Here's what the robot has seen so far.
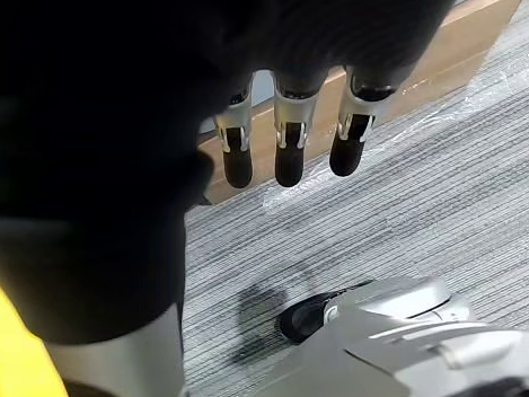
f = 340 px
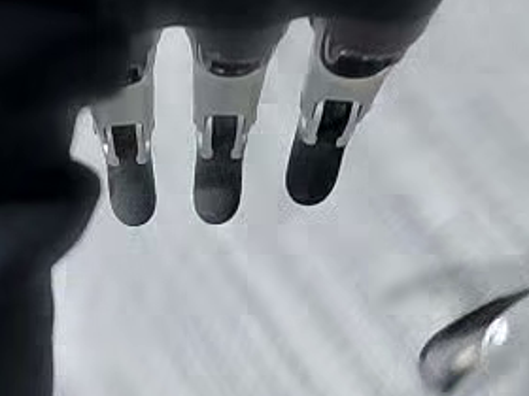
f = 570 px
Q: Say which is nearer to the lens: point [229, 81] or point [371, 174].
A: Point [229, 81] is nearer the lens.
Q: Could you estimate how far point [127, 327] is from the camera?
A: 62.1 centimeters, roughly.
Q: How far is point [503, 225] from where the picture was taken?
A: 55.6 centimeters or so.
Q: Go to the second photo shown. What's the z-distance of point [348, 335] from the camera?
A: Approximately 56.1 centimeters.
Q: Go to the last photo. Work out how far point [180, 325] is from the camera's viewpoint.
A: The camera is 60.6 centimeters from point [180, 325].
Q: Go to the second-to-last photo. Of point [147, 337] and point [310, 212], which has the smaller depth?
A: Looks like point [147, 337].
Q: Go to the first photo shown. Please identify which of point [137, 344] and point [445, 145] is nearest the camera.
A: It's point [137, 344].
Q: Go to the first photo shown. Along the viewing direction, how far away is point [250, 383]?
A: Point [250, 383] sits about 49.7 centimeters away.
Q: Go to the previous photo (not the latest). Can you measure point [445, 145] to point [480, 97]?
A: 10.1 centimeters or so.
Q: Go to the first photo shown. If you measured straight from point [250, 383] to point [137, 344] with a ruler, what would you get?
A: I get 49.5 centimeters.
